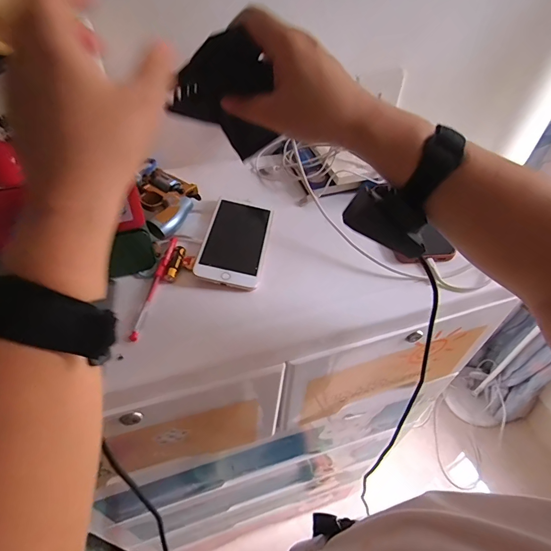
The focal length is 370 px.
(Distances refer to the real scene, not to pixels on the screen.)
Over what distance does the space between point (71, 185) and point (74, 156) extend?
1.5 centimetres

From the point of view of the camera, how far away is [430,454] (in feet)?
4.475

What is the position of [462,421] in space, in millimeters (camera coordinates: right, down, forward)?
(740, 577, 1487)

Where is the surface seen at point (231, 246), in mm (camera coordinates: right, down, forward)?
(-54, -36, 460)

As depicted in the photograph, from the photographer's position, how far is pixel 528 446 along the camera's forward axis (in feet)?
4.691

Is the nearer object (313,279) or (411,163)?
(411,163)

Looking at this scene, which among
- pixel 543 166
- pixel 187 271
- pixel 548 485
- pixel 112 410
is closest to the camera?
pixel 112 410

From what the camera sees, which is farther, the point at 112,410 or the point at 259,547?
the point at 259,547

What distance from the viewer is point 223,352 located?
389mm

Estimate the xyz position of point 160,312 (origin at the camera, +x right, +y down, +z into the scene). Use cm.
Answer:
(-12.2, 3.9, 40.0)

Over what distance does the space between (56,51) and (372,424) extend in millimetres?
715

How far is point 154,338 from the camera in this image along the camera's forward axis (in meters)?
0.385

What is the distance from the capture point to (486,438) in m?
1.455

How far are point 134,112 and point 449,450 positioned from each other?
169.9 cm

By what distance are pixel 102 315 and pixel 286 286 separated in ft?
0.856

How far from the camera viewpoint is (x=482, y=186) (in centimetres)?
26.6

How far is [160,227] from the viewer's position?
45.3 centimetres

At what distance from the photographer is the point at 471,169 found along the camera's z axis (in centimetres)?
26.5

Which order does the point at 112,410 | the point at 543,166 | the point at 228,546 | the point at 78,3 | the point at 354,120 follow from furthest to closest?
the point at 228,546 > the point at 543,166 > the point at 112,410 > the point at 354,120 > the point at 78,3

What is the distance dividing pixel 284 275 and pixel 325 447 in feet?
1.436

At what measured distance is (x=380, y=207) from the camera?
0.953ft

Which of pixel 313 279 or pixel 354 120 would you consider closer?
pixel 354 120

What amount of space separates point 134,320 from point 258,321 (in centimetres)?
13.1
